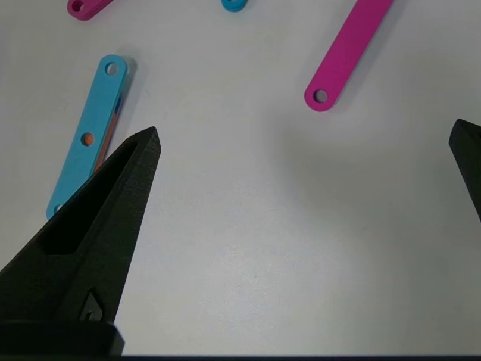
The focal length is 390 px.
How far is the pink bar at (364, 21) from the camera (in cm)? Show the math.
Real size ≈ 2.0 cm
Edges: (349, 13), (377, 29)
Size in pixels = √((377 - 349)² + (29 - 13)²) = 32 px
Depth = focal length · real size / size in pixels = 390 · 2.0 / 32 = 24.4 cm
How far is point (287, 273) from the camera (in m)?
0.242
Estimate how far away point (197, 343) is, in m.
0.243
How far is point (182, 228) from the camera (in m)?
0.254
